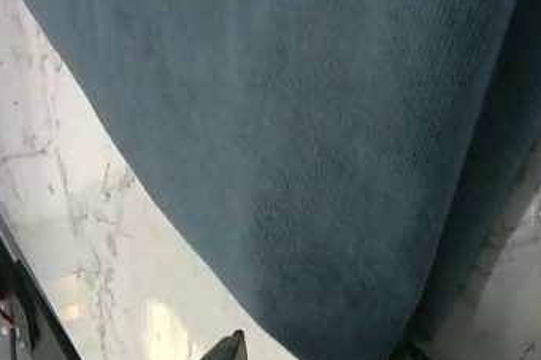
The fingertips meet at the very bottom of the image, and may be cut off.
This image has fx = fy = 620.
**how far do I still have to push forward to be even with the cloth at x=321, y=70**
About 0.016 metres along the axis.

